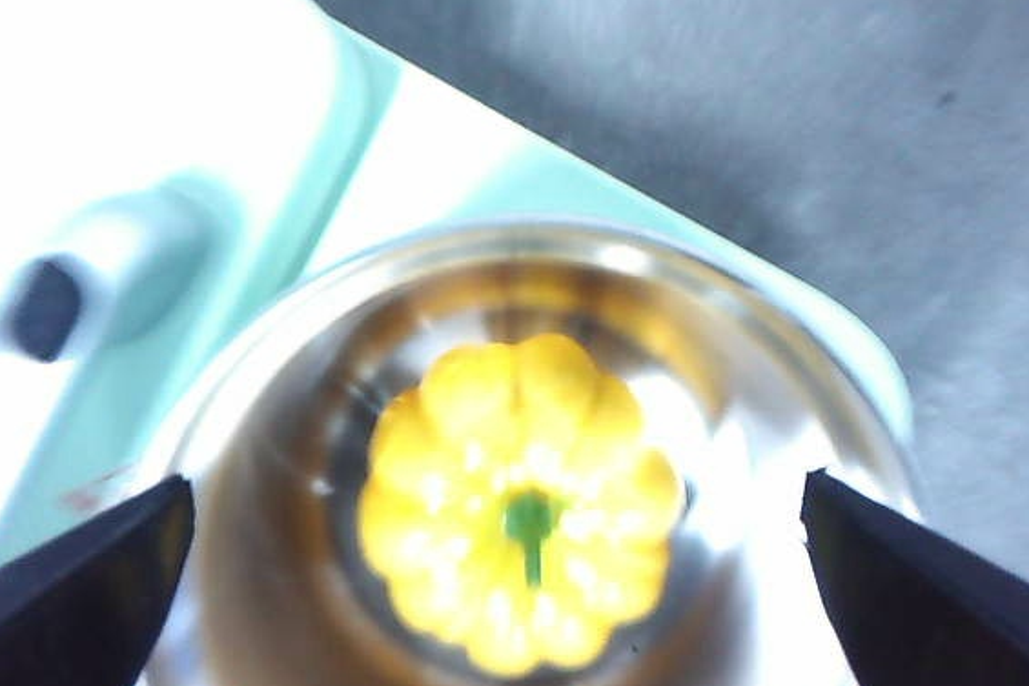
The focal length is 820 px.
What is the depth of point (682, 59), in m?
0.285
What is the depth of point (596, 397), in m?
0.190
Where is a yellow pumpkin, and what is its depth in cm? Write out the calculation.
Location: (521, 530)
Endpoints: (395, 610), (638, 407)
Size in the image = √((638 - 395)² + (610 - 407)²) = 317 px
Real size ≈ 7.5 cm
Distance from the camera = focal length × real size / size in the image = 820 × 7.5 / 317 = 19.4 cm
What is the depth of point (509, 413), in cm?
18.7
